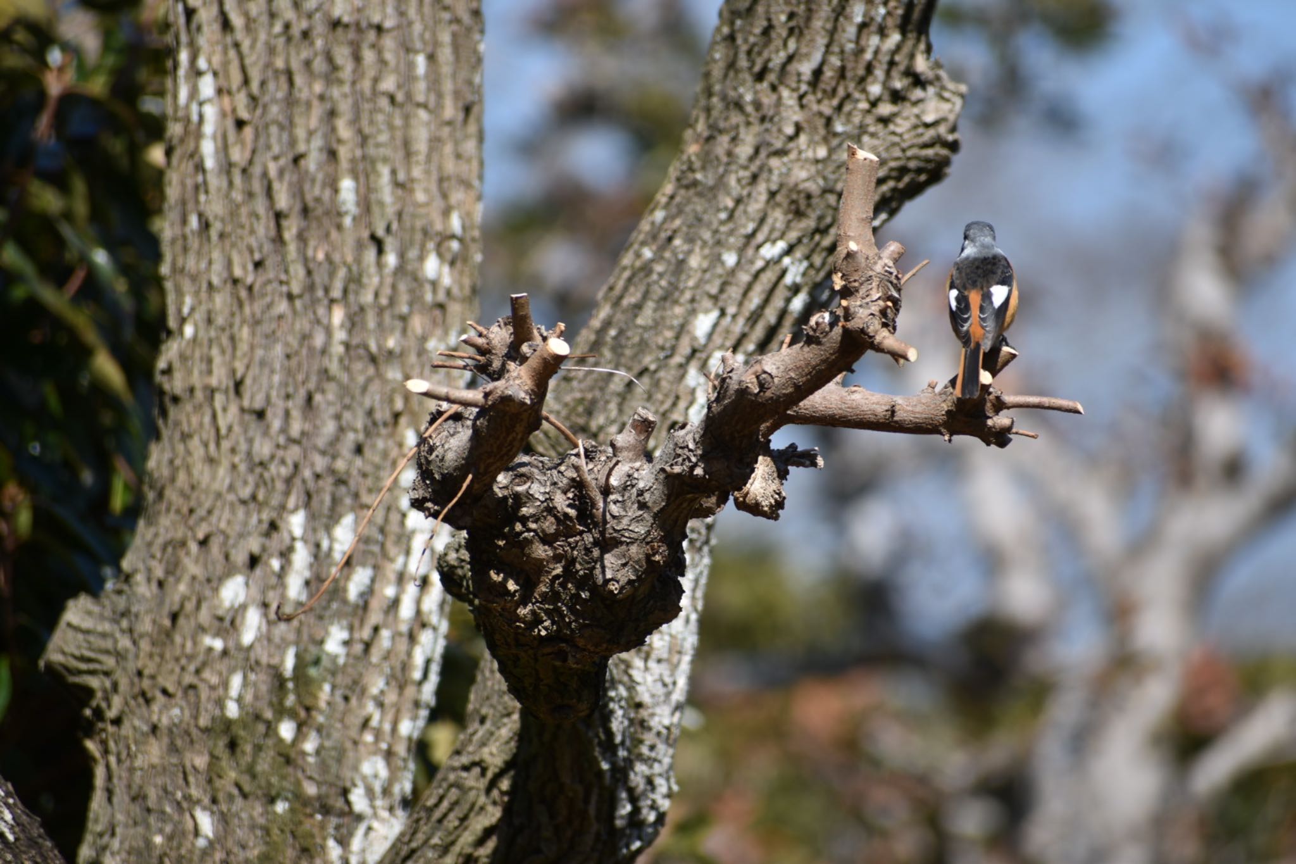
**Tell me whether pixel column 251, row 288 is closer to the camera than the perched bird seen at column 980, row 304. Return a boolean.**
False

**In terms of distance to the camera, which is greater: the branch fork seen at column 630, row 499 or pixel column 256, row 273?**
Pixel column 256, row 273.

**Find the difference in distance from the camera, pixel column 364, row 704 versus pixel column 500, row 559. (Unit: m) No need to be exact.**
~0.2 meters.

